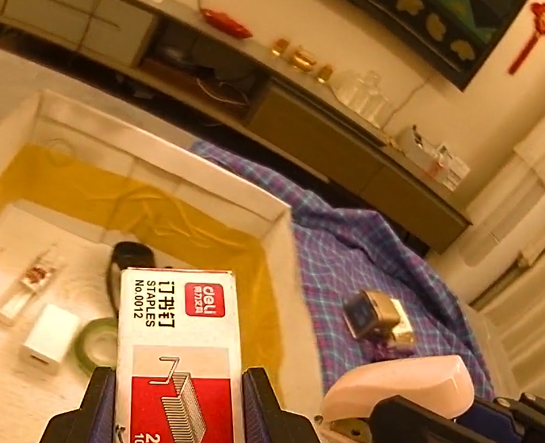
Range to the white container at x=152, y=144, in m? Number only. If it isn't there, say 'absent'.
0.30

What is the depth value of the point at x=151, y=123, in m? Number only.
0.59

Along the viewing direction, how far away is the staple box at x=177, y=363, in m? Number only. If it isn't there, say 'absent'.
0.11

